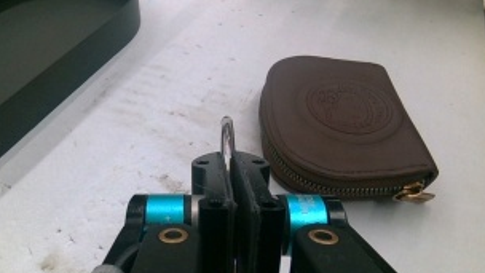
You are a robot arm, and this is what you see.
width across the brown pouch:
8.5 cm.
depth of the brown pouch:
18.2 cm.
